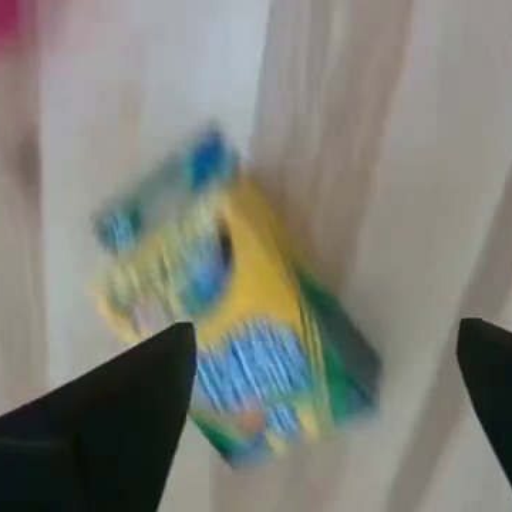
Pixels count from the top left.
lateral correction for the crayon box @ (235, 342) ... left
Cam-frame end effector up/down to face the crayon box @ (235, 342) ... down
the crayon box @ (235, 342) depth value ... 6.2 inches
